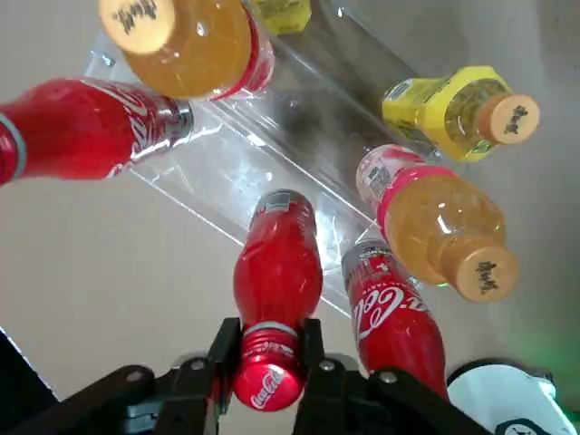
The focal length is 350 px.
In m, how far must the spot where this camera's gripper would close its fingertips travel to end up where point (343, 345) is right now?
0.410

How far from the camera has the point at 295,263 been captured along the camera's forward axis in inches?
6.64

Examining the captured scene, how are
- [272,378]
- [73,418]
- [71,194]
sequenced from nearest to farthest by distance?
[73,418] → [272,378] → [71,194]

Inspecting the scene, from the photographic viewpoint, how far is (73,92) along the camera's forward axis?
15.6 centimetres

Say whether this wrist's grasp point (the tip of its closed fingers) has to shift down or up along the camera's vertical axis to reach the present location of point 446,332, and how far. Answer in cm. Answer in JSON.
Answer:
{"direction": "down", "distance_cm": 11.2}

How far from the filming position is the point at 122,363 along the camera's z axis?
56.2 centimetres

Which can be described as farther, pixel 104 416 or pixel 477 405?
pixel 477 405

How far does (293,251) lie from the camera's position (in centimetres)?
17.4

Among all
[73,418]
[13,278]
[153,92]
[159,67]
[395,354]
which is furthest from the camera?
[13,278]

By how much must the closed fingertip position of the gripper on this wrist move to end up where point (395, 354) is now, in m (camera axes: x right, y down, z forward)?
(0.065, 0.022, 0.036)

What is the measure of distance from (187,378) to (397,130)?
13.97 inches

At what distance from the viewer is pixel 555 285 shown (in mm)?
487

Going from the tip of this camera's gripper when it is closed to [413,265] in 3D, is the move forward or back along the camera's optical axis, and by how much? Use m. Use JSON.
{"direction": "forward", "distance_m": 0.048}

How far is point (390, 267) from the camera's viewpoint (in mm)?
257

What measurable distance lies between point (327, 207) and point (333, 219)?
1.8cm

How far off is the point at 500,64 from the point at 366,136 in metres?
0.167

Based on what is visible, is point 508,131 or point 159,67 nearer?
point 159,67

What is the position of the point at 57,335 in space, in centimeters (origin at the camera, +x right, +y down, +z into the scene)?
(-36.9, 17.9, 54.9)

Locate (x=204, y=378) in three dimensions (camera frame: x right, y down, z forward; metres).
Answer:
(-0.026, 0.046, 0.103)

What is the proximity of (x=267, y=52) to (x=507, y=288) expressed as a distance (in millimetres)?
243

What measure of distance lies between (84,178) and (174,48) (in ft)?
0.256

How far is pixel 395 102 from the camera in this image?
362 millimetres

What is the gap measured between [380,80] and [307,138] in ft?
0.347

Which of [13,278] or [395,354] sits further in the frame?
[13,278]

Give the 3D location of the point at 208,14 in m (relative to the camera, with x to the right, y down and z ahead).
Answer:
(-0.038, -0.095, 0.160)

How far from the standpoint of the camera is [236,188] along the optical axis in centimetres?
44.5

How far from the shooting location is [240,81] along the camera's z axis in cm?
20.8
